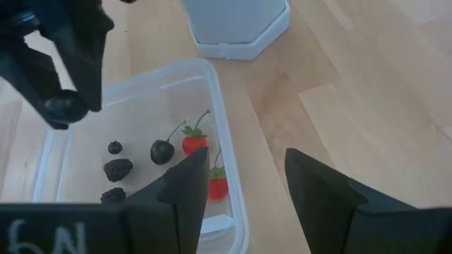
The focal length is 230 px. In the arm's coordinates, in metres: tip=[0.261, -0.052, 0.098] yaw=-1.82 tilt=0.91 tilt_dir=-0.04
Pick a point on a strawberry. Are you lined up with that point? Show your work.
Strawberry: pixel (195, 140)
Going straight down, the gripper lands at: (269, 208)
Error right in the picture ≈ -0.063 m
Error up in the picture ≈ 0.062 m
Picture right, in the arm's axes = (cos(yaw), sin(yaw)) = (cos(-1.82), sin(-1.82)) = (-0.247, -0.969)
Picture up, in the arm's axes = (-sin(yaw), cos(yaw)) = (0.969, -0.247)
Move = error right × picture right + error up × picture up = -0.063 × (-0.247, -0.969) + 0.062 × (0.969, -0.247) = (0.076, 0.046) m
Target = tip + move = (0.261, -0.052) + (0.076, 0.046) = (0.337, -0.006) m
Distance to move = √(0.076² + 0.046²) = 0.089 m
Lined up (within 0.02 m)? 0.089 ≥ 0.02, so no
